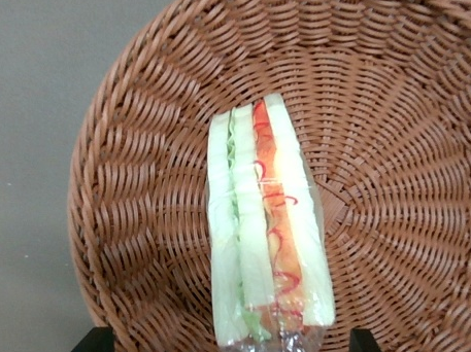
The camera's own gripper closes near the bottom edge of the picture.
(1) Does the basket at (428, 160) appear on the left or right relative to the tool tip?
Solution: I'd say right.
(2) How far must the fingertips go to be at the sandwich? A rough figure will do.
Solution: The gap is 5 cm.
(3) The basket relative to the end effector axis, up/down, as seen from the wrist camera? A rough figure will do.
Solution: Just 7 cm up.
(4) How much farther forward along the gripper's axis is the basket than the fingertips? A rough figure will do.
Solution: Close to 11 cm.
